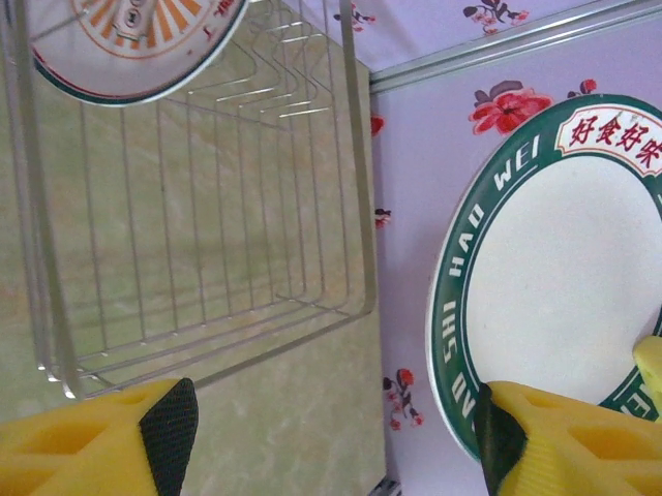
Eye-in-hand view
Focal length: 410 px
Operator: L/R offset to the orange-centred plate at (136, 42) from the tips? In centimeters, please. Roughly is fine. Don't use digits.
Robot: twelve centimetres left
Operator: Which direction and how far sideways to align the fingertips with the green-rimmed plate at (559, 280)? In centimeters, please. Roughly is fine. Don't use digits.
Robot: eleven centimetres right
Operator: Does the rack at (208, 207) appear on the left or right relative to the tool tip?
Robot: left
